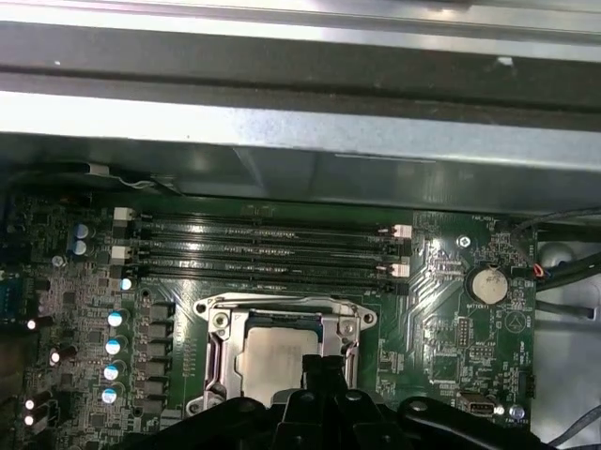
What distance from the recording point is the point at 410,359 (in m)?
0.209

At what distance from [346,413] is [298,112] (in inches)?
3.32

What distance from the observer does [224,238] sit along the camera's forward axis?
0.685 ft

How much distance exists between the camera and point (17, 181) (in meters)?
0.171

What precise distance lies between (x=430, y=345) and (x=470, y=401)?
1.36 inches

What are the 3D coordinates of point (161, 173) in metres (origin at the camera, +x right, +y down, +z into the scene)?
(-0.065, -0.026, 0.177)

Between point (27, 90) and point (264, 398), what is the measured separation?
0.181 m

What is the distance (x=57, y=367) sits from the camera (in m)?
0.205

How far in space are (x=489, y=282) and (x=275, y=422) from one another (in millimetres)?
151

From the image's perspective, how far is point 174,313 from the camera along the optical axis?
0.681 feet

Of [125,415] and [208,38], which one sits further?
[125,415]

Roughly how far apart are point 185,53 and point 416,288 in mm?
183

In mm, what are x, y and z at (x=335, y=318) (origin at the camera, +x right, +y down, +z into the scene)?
(20, 49, 203)

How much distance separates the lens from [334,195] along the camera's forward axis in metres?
0.185

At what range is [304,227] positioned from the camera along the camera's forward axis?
0.687 feet

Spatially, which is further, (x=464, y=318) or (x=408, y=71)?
(x=464, y=318)

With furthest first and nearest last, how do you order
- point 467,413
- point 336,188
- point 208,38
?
point 336,188 > point 467,413 > point 208,38

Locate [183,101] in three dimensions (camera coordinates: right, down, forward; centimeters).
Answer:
(-1.9, -2.2, 6.3)

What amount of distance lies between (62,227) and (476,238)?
235 millimetres

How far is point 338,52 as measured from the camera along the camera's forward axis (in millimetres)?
63

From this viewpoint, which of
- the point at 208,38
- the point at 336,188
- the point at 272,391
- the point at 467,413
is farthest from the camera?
the point at 272,391

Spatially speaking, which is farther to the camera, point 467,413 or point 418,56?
point 467,413

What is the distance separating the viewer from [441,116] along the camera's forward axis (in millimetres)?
64
